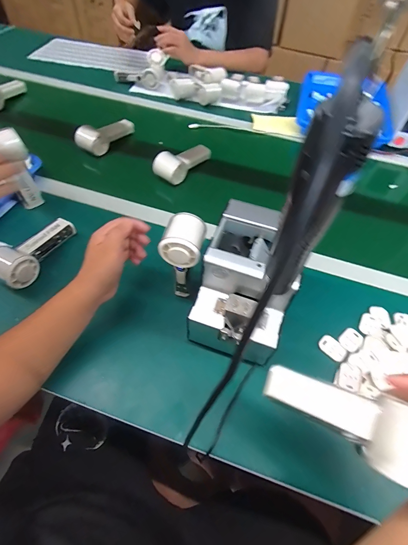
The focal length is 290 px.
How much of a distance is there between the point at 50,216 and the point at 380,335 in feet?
2.25

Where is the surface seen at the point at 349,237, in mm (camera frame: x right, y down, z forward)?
(515, -123, 1024)

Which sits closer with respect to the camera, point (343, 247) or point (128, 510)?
point (128, 510)

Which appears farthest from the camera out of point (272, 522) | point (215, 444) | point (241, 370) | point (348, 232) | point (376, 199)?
point (348, 232)

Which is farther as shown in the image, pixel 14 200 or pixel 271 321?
pixel 14 200

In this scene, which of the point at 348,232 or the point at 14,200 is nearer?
the point at 14,200

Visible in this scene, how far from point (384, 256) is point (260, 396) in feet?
2.75

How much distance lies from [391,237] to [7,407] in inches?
43.48

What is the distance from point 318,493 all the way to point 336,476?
0.100ft

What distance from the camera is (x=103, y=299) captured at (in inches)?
15.70

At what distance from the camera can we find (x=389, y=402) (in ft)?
0.83

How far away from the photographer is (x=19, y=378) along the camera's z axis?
352mm

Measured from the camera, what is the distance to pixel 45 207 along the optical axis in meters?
0.62

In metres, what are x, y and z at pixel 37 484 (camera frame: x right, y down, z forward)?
(-0.250, 0.318, 0.436)

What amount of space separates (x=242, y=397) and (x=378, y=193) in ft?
2.66

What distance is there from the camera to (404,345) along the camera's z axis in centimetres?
45.2

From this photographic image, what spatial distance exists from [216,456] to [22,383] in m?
0.26

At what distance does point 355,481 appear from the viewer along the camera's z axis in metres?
0.36

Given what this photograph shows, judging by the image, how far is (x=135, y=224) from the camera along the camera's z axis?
43.1 cm

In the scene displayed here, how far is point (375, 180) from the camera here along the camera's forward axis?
879mm

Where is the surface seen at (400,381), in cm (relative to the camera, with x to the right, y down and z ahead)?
(17.4, 9.6, 25.7)

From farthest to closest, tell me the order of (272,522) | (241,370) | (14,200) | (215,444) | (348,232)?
1. (348,232)
2. (14,200)
3. (272,522)
4. (241,370)
5. (215,444)

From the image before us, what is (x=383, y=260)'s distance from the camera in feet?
3.33
